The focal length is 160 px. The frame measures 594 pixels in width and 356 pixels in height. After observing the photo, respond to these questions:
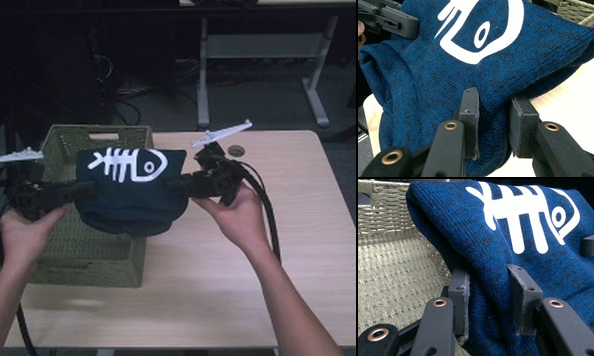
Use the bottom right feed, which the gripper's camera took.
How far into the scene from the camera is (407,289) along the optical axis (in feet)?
0.944

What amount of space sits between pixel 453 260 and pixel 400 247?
0.907ft

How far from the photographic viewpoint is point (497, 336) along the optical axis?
92mm

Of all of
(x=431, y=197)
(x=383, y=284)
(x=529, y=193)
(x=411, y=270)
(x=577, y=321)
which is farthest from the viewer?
(x=411, y=270)

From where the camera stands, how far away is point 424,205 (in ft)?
0.274

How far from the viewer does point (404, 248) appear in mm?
340

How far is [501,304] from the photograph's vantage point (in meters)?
0.087

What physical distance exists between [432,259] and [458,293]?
0.945 ft

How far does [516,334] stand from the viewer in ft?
0.291

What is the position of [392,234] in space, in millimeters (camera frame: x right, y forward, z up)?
(-185, 351, 73)

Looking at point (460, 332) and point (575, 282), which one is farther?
point (575, 282)

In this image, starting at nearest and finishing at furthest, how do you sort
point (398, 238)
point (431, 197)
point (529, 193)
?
point (431, 197) < point (529, 193) < point (398, 238)

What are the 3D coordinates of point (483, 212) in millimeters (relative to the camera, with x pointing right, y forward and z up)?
(5, 95, 33)

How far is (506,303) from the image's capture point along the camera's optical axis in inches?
3.46

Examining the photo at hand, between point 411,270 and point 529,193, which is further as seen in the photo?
point 411,270

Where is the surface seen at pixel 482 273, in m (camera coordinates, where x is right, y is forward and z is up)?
(0.003, 0.086, -0.003)

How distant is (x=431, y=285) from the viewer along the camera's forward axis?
310 mm

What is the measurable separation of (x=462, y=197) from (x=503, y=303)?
0.213 ft

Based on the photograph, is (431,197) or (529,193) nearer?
(431,197)

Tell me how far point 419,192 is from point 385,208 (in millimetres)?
280

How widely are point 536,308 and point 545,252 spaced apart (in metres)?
0.077

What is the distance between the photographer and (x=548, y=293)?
5.19 inches

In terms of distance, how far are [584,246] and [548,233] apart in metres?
0.060
